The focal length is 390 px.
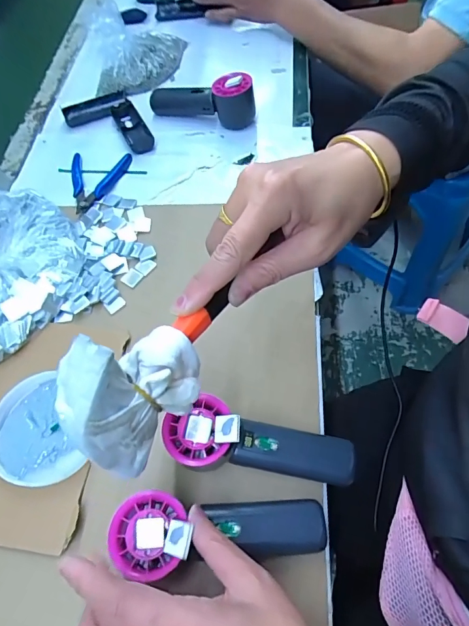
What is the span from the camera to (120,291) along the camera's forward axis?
44.4 centimetres

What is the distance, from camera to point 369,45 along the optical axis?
0.579m

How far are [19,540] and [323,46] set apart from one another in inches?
30.19

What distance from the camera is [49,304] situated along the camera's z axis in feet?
1.394

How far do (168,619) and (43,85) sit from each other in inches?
30.66

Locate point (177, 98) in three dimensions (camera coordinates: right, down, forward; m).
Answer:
(-0.084, -0.317, 0.582)

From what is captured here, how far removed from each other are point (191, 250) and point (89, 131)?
30.6 centimetres

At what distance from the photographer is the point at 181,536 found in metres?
0.269

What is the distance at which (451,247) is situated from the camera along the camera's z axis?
1096 millimetres

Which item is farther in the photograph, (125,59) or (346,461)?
(125,59)

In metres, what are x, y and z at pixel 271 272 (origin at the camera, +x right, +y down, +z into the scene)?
(0.024, -0.026, 0.255)

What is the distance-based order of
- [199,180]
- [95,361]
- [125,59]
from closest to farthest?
[95,361] → [199,180] → [125,59]

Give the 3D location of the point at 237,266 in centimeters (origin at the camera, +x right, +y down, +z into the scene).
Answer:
(0.2, -2.8, 24.0)

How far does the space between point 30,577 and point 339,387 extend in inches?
35.18

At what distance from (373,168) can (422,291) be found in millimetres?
1016

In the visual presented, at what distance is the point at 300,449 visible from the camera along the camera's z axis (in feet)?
1.055

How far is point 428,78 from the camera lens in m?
0.292

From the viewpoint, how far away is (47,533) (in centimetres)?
33.3

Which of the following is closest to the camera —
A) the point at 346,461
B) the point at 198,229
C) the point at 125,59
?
the point at 346,461

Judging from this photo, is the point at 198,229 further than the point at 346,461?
Yes

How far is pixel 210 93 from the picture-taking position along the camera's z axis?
55.5 centimetres

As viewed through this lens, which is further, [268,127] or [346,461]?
[268,127]

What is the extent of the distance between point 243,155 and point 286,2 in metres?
0.313
